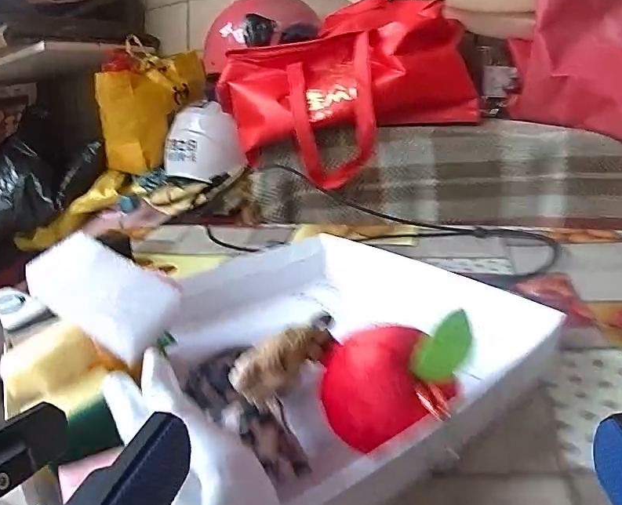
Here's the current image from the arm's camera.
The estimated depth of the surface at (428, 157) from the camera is 69 centimeters.
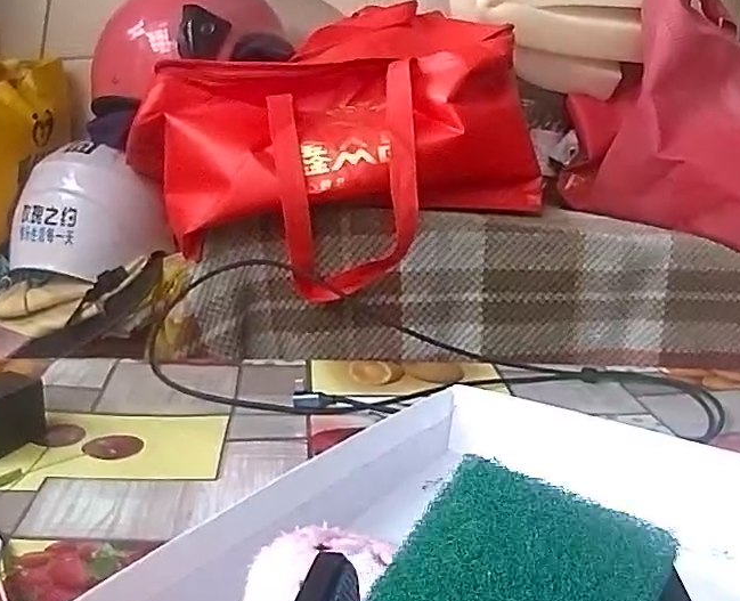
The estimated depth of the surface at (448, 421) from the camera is 40 centimeters.
